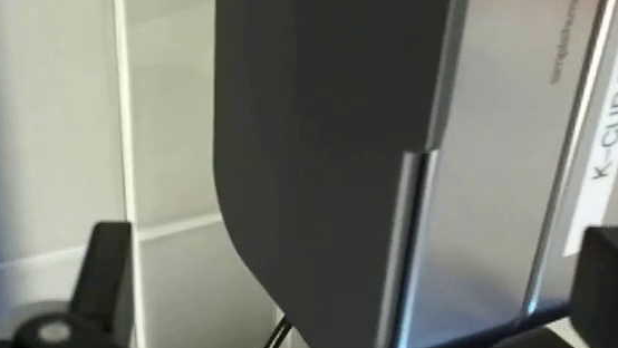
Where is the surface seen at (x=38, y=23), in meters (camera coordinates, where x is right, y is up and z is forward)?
(-0.137, 0.076, 0.401)

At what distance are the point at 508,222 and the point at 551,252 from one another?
2.5 centimetres

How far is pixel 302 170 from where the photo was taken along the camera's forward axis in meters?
0.254

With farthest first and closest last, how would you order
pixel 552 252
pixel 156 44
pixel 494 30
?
pixel 156 44, pixel 552 252, pixel 494 30

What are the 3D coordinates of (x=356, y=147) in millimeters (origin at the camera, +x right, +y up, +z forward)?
(12, 7, 226)

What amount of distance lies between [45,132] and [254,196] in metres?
0.187

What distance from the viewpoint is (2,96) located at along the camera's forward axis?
1.331 ft

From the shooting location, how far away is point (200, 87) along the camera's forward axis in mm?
466

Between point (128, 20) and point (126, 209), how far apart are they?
114 millimetres

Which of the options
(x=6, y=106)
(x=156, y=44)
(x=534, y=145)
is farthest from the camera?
(x=156, y=44)

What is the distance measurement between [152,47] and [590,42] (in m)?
0.275

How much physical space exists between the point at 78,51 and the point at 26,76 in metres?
0.030

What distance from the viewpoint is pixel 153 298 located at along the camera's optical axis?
1.683 ft

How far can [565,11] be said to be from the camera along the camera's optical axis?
0.205 m

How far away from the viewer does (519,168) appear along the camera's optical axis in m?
0.225

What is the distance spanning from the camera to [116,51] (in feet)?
1.411

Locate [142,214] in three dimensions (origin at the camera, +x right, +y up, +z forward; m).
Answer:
(-0.100, -0.024, 0.482)

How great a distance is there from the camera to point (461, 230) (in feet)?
0.740

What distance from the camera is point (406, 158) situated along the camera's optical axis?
0.208 m

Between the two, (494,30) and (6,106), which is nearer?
(494,30)

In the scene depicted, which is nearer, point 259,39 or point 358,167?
point 358,167

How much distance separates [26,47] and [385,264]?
0.258 metres

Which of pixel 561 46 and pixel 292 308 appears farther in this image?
pixel 292 308
